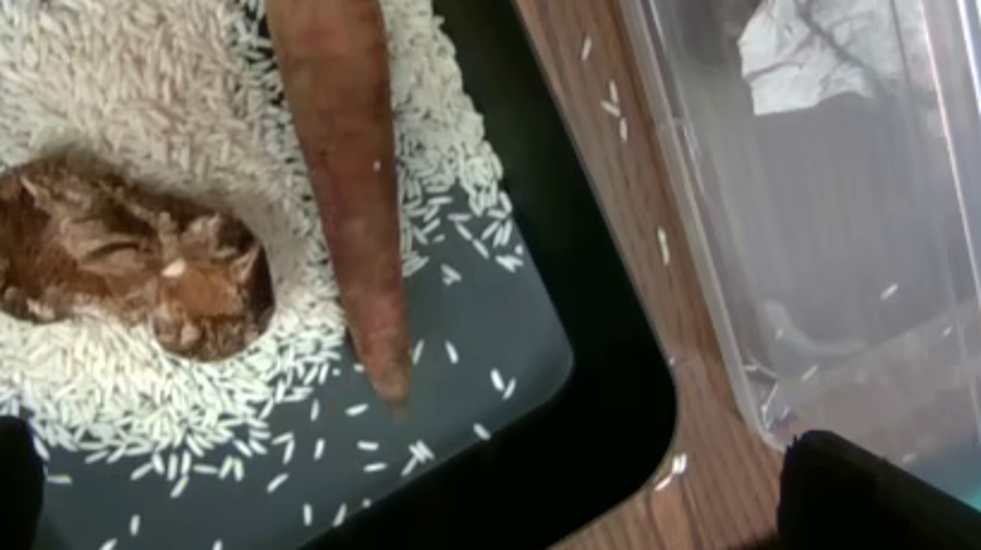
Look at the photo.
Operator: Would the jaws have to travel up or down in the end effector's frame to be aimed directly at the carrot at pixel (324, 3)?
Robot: up
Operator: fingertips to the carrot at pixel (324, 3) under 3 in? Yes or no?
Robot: no
